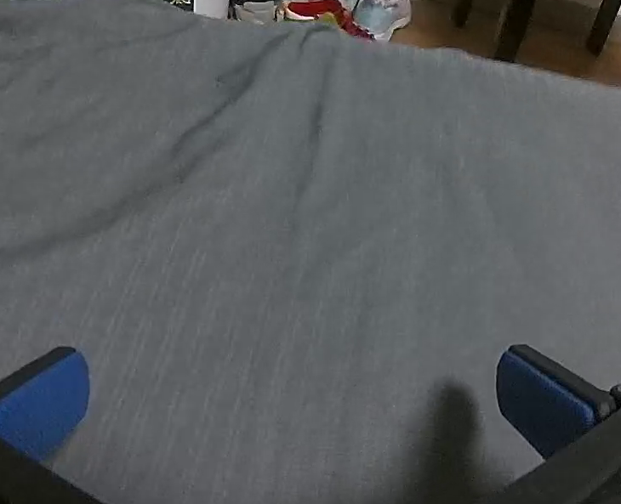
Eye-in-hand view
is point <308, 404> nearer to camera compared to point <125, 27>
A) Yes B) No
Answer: A
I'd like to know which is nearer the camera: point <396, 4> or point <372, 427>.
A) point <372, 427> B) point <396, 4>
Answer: A
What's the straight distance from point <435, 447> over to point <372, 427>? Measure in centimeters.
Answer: 1.7 centimetres
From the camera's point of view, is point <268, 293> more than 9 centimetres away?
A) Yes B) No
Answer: A
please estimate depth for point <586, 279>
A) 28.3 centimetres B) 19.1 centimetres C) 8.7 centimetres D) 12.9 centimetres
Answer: B
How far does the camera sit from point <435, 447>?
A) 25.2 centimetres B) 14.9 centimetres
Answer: B
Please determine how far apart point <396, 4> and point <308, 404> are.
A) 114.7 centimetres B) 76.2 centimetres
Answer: A
